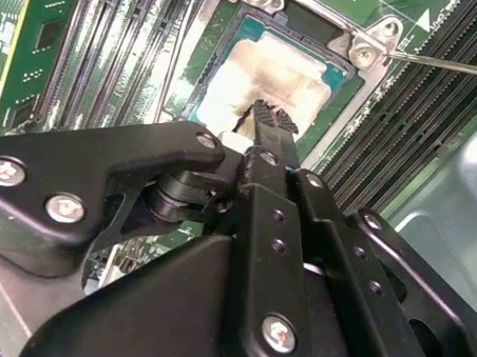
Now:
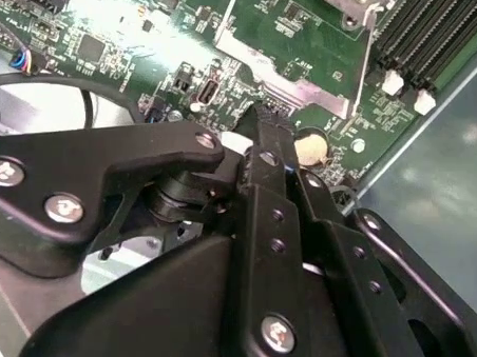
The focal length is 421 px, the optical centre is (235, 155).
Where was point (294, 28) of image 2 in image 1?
hidden
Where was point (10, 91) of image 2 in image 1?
out of view
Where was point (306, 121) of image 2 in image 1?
hidden
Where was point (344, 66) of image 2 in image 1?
hidden
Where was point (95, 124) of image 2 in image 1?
hidden
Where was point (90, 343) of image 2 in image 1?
on the gripper
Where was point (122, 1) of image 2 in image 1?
hidden
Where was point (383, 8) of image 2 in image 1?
hidden
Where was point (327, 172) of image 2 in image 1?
hidden
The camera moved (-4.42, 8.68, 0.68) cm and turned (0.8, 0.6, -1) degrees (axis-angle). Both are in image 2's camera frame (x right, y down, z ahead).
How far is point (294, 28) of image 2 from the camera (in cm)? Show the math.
In image 1: hidden, so can't triangulate
Estimated depth: about 19.6 cm
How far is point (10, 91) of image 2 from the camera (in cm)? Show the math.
In image 1: out of view, so can't triangulate
Estimated depth: about 22.7 cm
